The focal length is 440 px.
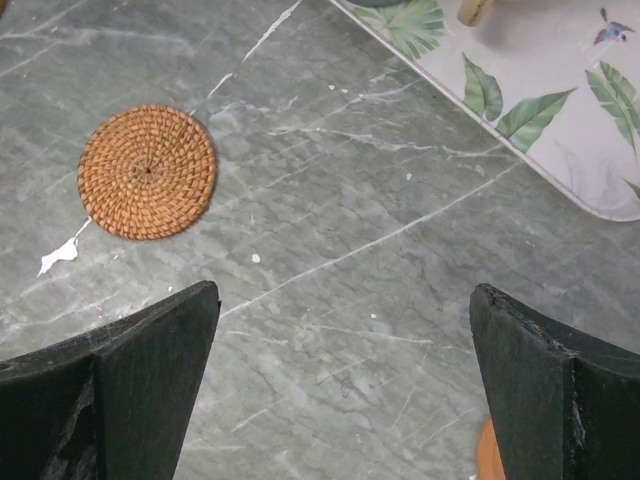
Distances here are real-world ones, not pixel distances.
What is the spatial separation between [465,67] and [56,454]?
0.338 meters

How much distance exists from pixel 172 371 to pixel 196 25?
0.323 meters

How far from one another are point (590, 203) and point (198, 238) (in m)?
0.297

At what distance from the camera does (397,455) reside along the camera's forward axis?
1.005 feet

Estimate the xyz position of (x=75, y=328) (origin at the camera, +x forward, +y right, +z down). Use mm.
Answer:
(342, -183, 67)

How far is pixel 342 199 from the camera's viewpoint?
1.083ft

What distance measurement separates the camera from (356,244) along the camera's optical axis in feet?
1.067

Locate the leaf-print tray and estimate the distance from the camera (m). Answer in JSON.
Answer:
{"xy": [568, 130], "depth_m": 0.311}

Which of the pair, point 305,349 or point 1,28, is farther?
point 1,28

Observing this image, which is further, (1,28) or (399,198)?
(1,28)

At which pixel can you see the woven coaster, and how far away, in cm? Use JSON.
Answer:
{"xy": [147, 170], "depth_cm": 34.5}

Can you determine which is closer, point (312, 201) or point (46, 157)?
point (312, 201)

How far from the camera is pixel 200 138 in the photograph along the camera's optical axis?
343mm

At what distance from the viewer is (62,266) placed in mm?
349

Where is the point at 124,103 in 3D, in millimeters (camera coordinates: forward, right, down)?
(358, -154, -109)

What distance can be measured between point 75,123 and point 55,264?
4.42 inches

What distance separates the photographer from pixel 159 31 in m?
0.361

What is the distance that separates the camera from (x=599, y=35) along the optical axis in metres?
0.314

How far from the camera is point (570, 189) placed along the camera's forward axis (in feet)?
1.009
